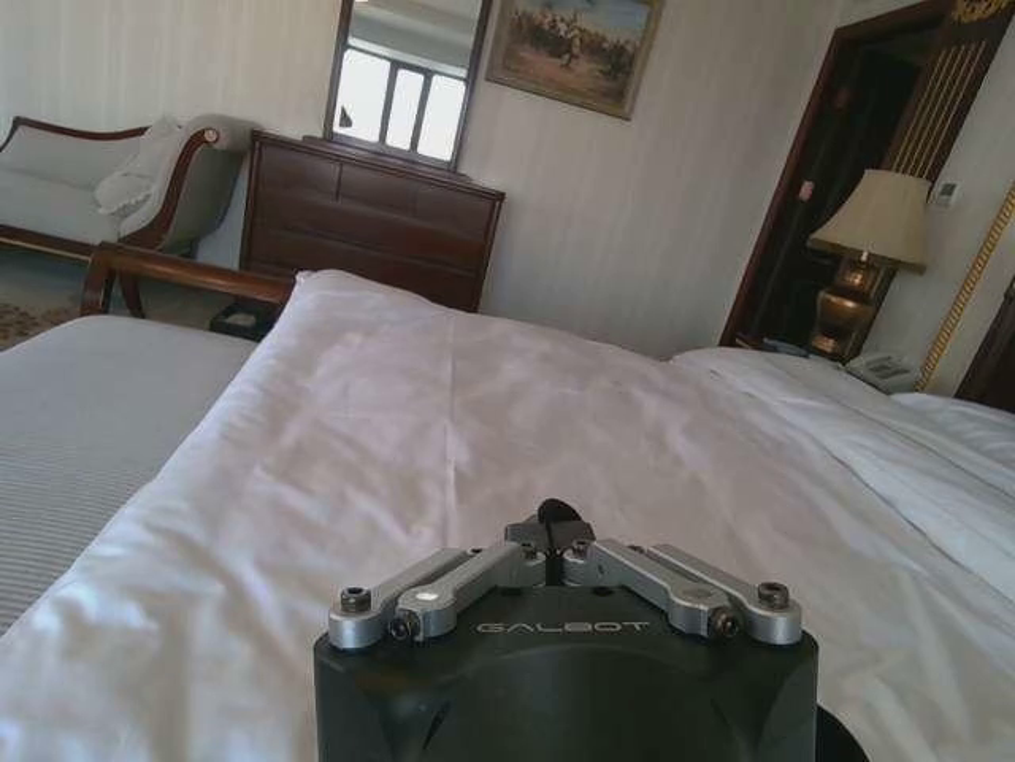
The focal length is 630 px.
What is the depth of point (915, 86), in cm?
260.1
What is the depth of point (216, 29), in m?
2.951
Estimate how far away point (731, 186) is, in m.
3.494
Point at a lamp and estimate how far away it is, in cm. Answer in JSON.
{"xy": [876, 230], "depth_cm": 224.1}
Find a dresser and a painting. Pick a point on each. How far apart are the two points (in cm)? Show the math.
Dresser: at (406, 226), depth ≈ 291.7 cm
Painting: at (573, 51), depth ≈ 315.4 cm
Gap in the image plane ≈ 124.3 cm
Depth gap = 315.4 - 291.7 = 23.7 cm
Distance = sqrt(gap in the image plane^2 + depth gap^2) = sqrt(124.3^2 + 23.7^2) = 126.5 cm
